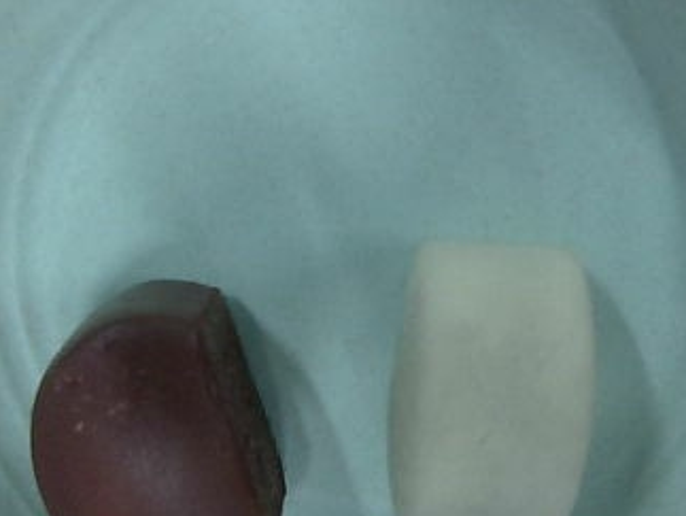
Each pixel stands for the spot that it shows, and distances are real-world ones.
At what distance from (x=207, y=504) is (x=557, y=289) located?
7.9 centimetres

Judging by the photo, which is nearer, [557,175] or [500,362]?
[500,362]

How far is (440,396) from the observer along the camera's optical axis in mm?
182

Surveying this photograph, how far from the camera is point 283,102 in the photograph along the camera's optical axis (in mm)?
205

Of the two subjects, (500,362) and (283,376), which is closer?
(500,362)

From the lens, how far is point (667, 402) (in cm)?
21.4

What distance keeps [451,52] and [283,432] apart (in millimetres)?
91

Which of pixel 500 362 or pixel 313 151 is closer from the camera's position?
pixel 500 362

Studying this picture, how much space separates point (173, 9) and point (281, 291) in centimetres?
6.2

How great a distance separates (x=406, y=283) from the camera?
21.0 centimetres

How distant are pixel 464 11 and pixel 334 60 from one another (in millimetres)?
28

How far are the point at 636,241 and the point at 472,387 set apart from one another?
0.054 meters

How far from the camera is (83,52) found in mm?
202

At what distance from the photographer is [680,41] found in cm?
19.2

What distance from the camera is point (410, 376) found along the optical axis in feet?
0.612

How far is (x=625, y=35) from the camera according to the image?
0.195m

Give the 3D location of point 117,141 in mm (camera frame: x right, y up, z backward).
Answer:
(-47, 24, -208)

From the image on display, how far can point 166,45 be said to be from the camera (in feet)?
0.666

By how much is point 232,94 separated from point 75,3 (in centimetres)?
3.5

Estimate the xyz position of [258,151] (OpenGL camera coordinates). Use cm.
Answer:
(-1.8, 2.2, -20.7)

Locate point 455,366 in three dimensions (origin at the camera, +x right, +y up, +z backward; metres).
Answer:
(0.021, -0.020, -0.184)
